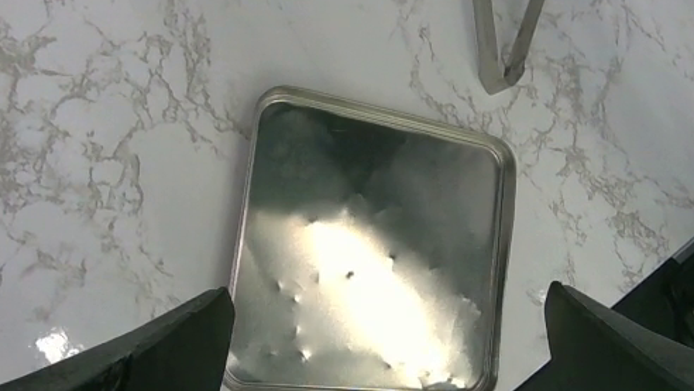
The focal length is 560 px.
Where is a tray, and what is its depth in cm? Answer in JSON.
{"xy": [375, 226], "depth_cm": 36.3}
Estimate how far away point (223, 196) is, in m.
0.33
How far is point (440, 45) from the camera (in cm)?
39.2
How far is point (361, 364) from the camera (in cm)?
35.3
